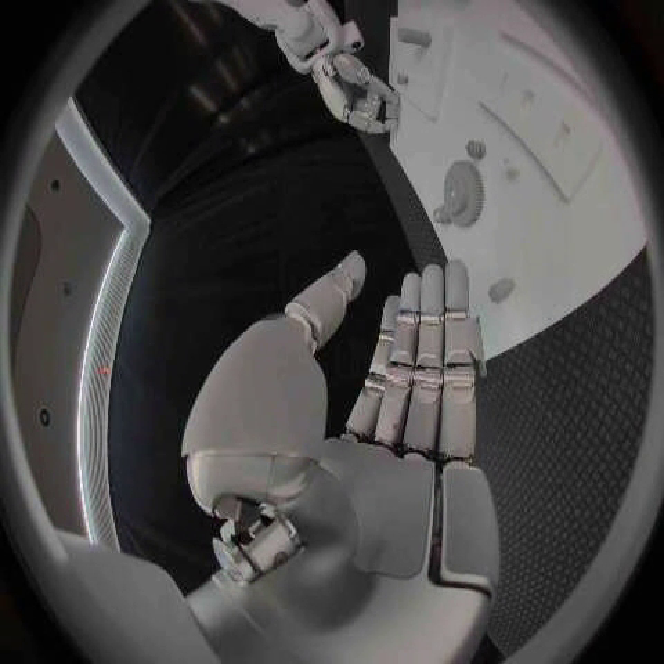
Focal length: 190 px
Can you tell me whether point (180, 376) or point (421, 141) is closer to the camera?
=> The nearer one is point (421, 141).
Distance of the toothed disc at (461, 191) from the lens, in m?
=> Roughly 0.154 metres from the viewpoint.
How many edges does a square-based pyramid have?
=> A square-based pyramid has eight edges.
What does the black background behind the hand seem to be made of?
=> It looks like dark fabric or sheeting with soft folds.
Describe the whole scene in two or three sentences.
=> A pale robotic hand with jointed fingers fills the lower middle of a round fisheye view, and a second one is near the top. On the right is a white table with a toothed wheel and some smaller grey parts, and a dark textured surface lies below it. The middle background is black, and a lit strip runs along a pale panel on the left.
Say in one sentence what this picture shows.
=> A wrist camera looks along an open robotic hand towards a pale table with some small parts on it, while another robotic hand reaches in from the top.
